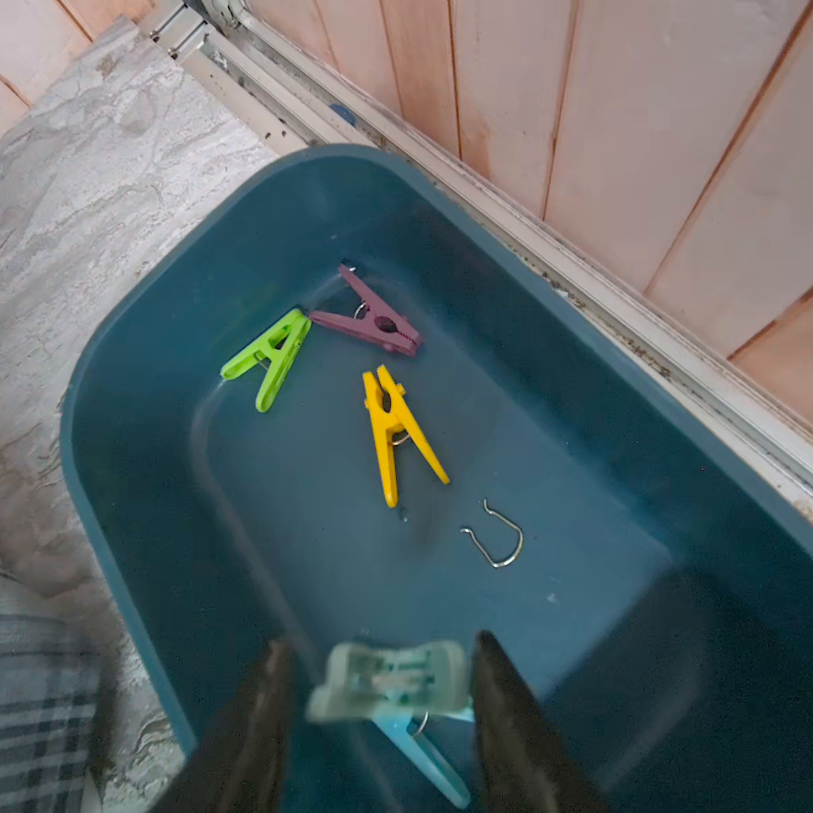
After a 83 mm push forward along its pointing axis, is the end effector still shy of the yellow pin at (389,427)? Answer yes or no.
Yes
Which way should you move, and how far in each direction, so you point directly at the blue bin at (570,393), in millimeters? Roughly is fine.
66 mm right, 17 mm up
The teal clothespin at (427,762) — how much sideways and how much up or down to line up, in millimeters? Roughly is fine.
15 mm right, 102 mm down
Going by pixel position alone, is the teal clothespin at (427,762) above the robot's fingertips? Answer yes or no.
No
